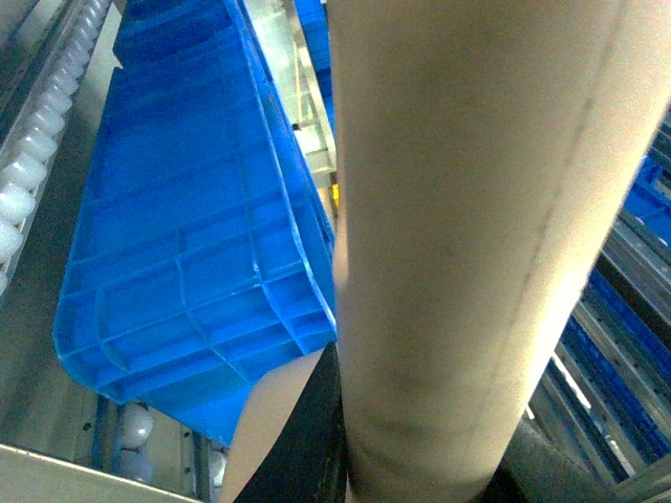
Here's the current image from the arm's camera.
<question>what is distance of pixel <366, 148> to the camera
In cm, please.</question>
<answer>Around 4.4 centimeters.</answer>
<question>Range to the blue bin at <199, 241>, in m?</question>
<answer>Somewhere near 0.287 meters.</answer>
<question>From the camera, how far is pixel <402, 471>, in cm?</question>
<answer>Depth: 6.3 centimeters.</answer>
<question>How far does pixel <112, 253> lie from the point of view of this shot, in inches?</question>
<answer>Close to 11.3 inches.</answer>
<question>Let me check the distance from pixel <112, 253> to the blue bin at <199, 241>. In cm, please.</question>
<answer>Around 6.0 centimeters.</answer>
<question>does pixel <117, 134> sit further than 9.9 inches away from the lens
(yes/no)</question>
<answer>Yes</answer>
